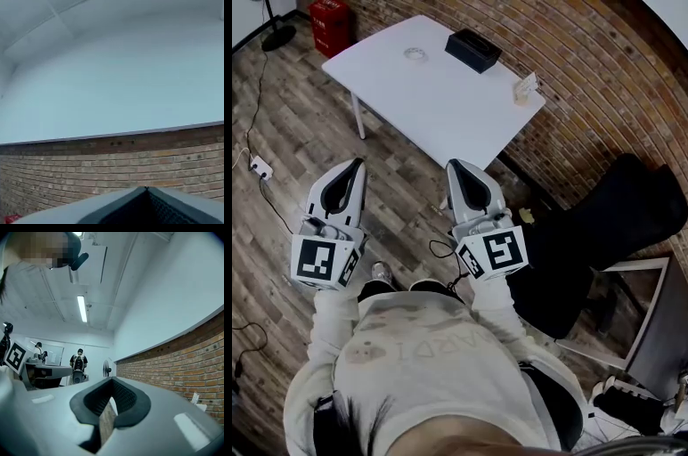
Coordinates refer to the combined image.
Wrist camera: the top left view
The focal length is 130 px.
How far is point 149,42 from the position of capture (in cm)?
140.8

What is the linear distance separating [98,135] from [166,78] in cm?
80.0

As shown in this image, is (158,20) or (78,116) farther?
(158,20)

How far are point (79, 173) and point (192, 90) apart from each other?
4.303ft

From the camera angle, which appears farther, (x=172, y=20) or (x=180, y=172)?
(x=172, y=20)

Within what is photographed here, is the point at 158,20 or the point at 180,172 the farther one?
the point at 158,20

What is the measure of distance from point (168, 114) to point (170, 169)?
44.1cm

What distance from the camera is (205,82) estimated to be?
0.93 meters

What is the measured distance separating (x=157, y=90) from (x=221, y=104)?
547mm

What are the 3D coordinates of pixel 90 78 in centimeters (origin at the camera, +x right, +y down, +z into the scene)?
(-24.7, -37.8, 152.0)

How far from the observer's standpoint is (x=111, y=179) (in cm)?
108.7

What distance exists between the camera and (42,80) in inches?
78.92

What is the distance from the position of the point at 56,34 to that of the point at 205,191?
117.47 inches

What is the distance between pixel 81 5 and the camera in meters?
1.76

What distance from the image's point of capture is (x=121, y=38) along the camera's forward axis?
1.65 m

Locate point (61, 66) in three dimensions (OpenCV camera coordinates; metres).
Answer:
(-0.745, -0.659, 1.924)

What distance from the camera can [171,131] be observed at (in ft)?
3.39

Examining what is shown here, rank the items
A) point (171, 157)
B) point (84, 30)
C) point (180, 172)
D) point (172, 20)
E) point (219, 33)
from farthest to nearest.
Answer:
point (84, 30) > point (172, 20) > point (219, 33) > point (171, 157) > point (180, 172)

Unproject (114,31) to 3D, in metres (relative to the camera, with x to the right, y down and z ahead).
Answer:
(-0.017, -1.147, 1.787)

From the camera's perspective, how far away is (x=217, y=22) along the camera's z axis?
45.38 inches

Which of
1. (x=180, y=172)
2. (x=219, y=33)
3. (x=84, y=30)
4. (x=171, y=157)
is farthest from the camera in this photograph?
(x=84, y=30)

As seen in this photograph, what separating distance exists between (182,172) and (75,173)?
3.313ft

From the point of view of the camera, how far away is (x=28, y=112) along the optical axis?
5.996 ft
